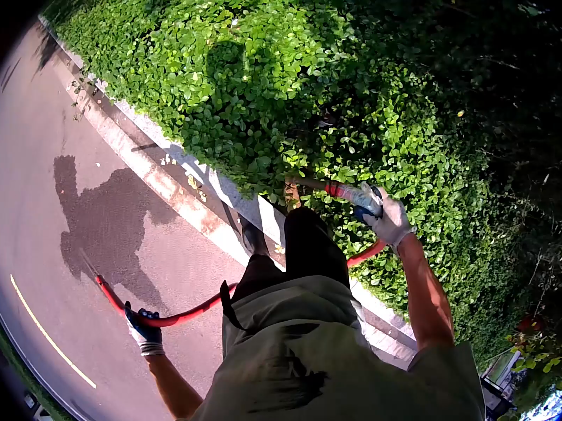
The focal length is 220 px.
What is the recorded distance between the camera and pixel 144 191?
3.818 feet

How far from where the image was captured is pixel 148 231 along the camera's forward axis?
1.19 metres

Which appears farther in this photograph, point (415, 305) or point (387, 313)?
point (387, 313)

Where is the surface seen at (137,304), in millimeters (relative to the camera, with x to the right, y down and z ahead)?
(-1043, 655, 1189)

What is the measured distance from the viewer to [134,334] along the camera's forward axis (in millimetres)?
390

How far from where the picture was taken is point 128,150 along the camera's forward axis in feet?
3.69

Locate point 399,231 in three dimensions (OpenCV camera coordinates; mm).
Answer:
(229, 41, 374)

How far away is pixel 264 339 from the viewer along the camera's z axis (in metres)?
0.31

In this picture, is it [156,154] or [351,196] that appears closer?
[351,196]

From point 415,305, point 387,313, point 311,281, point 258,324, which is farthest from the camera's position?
point 387,313

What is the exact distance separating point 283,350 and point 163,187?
1222mm

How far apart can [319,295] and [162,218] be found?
1119 mm

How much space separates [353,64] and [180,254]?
4.646 feet

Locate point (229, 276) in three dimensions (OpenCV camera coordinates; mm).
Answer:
(-327, 410, 1275)

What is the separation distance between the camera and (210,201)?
4.024 feet

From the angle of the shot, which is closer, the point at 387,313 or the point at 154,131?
the point at 154,131

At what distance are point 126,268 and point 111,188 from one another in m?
0.55

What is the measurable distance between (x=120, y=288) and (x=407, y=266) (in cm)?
169.3

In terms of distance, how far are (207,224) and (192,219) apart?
0.10m

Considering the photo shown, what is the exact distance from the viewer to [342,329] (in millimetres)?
316

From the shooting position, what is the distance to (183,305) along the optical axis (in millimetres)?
1238

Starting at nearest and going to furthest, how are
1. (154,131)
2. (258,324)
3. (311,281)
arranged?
(258,324) < (311,281) < (154,131)

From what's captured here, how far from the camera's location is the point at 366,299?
1212mm
